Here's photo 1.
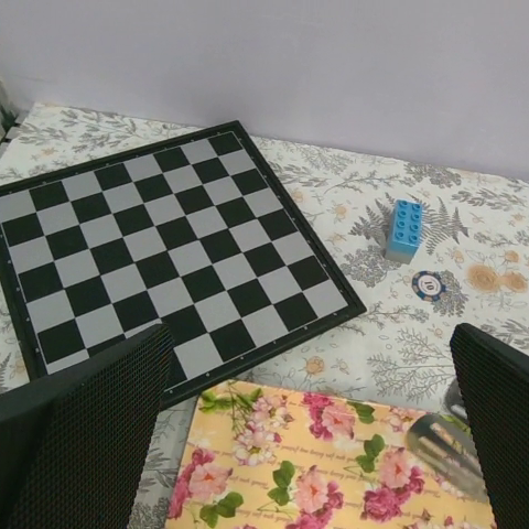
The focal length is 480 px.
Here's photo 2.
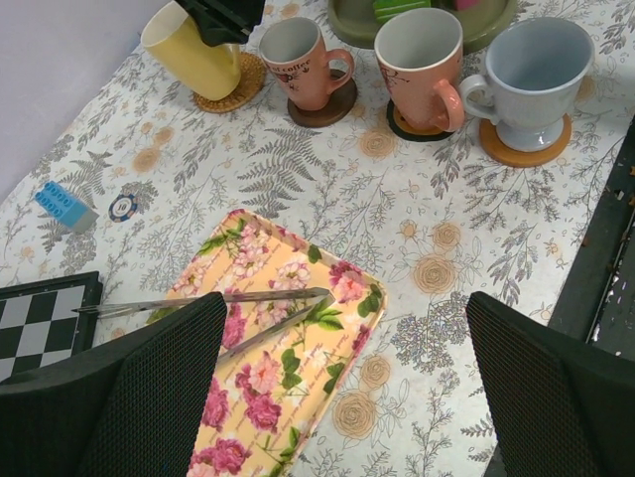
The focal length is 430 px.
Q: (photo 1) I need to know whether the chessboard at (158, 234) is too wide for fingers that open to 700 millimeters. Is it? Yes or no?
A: no
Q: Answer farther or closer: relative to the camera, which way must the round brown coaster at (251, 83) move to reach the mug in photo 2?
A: closer
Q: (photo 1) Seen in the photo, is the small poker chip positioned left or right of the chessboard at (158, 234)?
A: right
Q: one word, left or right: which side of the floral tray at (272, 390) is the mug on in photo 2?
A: right
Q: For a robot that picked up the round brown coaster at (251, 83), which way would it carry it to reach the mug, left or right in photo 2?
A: right
